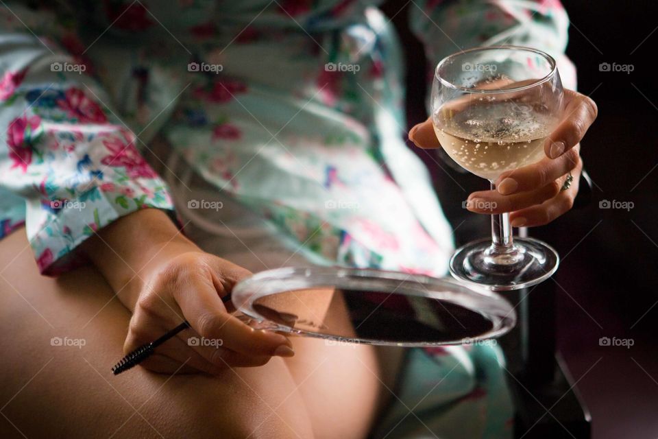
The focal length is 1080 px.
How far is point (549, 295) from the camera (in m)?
0.674
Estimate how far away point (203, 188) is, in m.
0.762
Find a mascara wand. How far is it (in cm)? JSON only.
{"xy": [150, 348], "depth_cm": 61.7}
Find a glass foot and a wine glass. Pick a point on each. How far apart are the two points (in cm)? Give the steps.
Glass foot: pixel (505, 264), depth ≈ 65.9 cm
Wine glass: pixel (496, 143), depth ≈ 60.7 cm
Offset in the image plane ≈ 7.1 cm
Depth offset = 65.9 - 60.7 = 5.2 cm
Total distance = sqrt(offset in the image plane^2 + depth offset^2) = sqrt(7.1^2 + 5.2^2) = 8.8 cm
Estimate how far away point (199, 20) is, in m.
0.819
